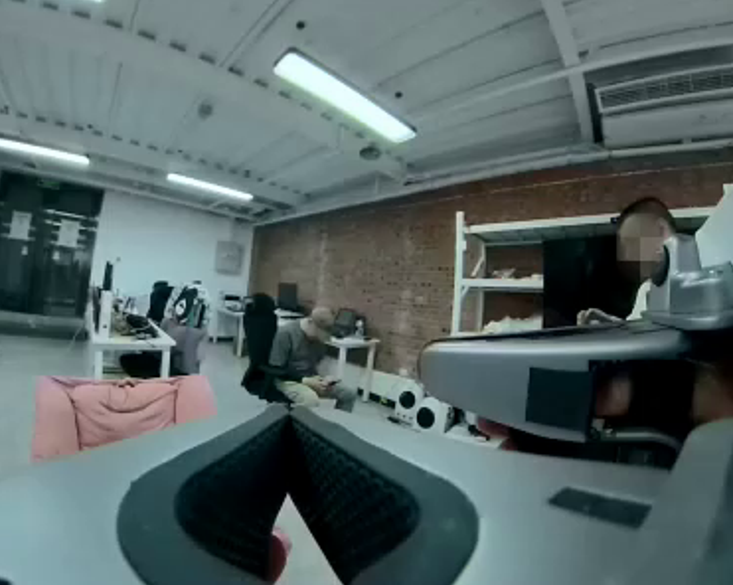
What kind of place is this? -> An indoor office or workshop
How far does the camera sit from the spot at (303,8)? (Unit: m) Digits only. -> 1.26
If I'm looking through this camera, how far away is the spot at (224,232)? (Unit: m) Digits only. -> 5.19
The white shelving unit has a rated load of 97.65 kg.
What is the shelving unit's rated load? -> 97.65 kg
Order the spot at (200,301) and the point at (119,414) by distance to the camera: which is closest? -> point at (119,414)
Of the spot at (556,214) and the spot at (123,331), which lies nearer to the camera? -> spot at (123,331)
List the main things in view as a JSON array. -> ["ceiling lights", "brick wall", "white shelving unit", "desks", "pink fabric-covered seat", "office chair", "seated person", "person with blurred face", "grey robotic equipment", "black gripper fingers", "air conditioning unit"]
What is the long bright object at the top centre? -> A ceiling light
